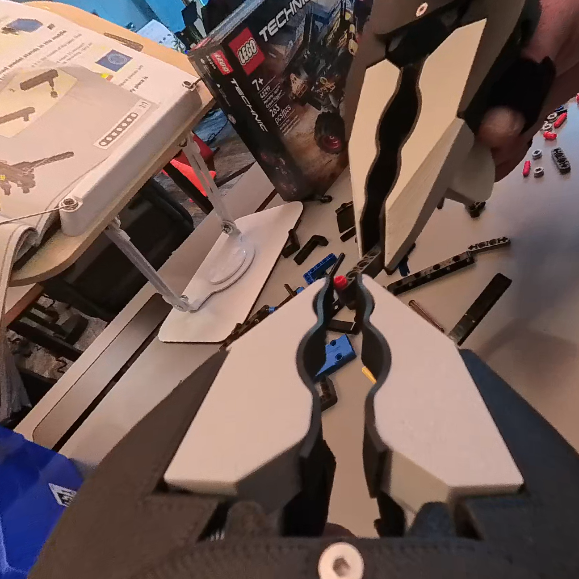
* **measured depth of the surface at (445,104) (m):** 0.143
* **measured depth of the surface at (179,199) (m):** 3.520
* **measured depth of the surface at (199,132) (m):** 5.051
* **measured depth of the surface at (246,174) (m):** 0.727
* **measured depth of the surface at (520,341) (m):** 0.200
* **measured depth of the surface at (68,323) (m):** 3.076
